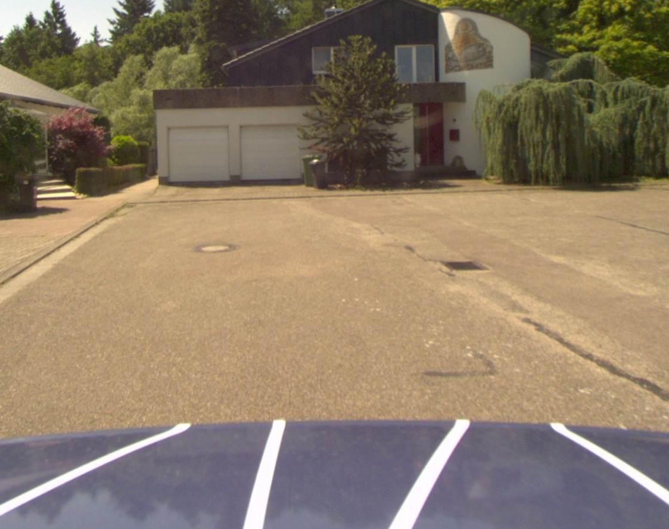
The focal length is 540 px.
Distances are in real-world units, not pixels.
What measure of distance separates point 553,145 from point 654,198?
2912 mm

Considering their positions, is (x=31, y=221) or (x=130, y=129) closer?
(x=31, y=221)

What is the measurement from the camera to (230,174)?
19945mm

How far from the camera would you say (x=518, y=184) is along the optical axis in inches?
714

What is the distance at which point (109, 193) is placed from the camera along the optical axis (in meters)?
19.9

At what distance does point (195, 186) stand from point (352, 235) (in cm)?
1120

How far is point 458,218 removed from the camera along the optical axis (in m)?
12.1

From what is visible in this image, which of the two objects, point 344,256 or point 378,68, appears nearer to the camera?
point 344,256

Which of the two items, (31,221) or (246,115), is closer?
(31,221)

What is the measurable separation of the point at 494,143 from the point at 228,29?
101 ft

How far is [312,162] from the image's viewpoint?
59.3 feet

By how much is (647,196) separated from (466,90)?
7.68m

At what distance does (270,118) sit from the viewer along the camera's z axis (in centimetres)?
1946

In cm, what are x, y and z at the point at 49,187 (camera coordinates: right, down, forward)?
(-995, -257, 1779)

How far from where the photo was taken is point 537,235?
10.0 meters

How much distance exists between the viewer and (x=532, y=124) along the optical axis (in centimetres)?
1635

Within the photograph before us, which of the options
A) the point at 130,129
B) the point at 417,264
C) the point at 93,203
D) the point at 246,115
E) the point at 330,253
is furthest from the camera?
the point at 130,129

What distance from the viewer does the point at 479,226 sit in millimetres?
11083

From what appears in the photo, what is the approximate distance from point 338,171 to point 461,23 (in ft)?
24.1

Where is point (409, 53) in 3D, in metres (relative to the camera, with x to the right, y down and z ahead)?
(3.70, -10.42, 25.96)

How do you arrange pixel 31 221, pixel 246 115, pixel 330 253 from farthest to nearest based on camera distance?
pixel 246 115, pixel 31 221, pixel 330 253

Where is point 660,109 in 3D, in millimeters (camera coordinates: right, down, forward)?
(10400, -5030, 17980)

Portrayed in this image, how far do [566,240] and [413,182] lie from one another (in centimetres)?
1079
